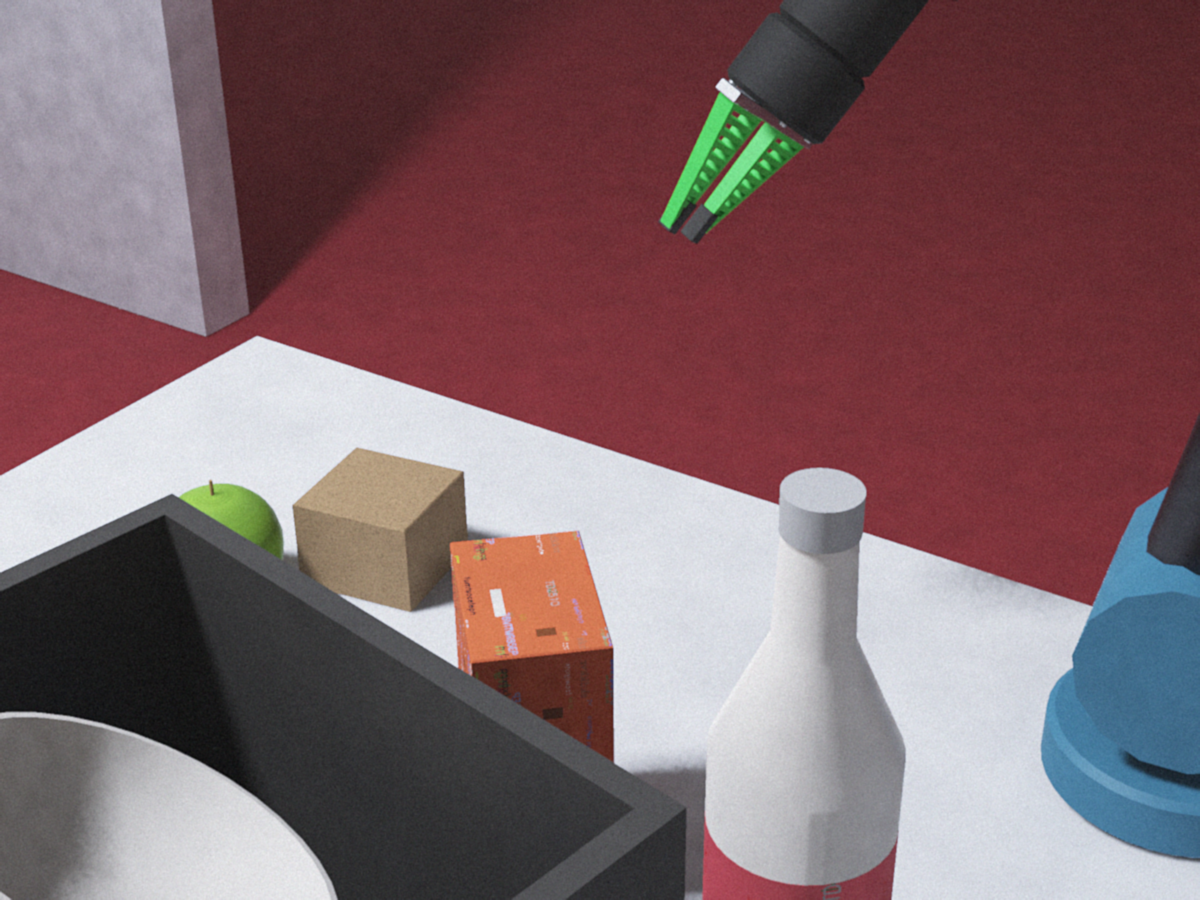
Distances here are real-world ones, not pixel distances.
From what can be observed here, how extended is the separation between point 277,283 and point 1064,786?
94.07 inches

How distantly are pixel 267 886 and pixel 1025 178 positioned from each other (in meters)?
3.094

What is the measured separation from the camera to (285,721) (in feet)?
2.464

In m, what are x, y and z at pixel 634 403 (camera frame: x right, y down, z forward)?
(0.053, -0.072, 2.713)

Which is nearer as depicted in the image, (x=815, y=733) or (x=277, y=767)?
(x=815, y=733)

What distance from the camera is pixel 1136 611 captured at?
836 mm

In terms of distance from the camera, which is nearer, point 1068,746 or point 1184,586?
point 1184,586

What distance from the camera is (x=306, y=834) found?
0.778m

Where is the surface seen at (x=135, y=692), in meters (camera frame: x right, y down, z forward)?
(-0.207, 0.108, 0.780)

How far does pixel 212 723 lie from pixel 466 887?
0.172 m

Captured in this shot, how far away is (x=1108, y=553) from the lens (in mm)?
2341

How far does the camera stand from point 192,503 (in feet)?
3.439

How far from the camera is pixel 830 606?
623 millimetres

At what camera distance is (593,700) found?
790 millimetres

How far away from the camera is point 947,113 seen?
12.625 ft

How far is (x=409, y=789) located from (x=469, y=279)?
2.462 m

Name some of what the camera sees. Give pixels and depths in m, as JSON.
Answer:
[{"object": "bottle", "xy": [807, 727], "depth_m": 0.637}]

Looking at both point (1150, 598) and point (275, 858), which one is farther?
point (1150, 598)
